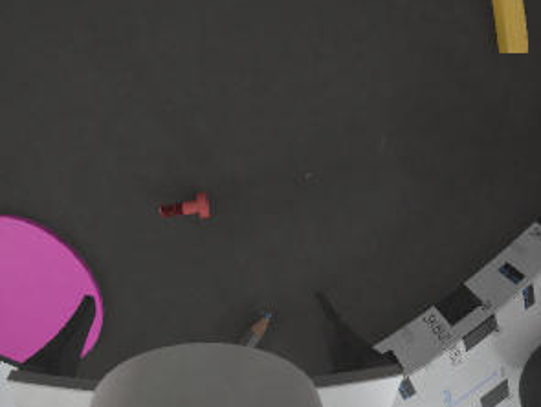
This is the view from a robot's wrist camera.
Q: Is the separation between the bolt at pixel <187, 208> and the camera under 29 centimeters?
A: yep
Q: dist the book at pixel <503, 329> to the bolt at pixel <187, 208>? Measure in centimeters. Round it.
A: 20
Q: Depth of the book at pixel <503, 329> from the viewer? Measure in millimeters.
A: 205
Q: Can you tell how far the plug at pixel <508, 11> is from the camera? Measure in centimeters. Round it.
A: 16
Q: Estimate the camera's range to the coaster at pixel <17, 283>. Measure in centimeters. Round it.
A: 18
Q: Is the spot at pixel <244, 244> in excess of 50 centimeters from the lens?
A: nope
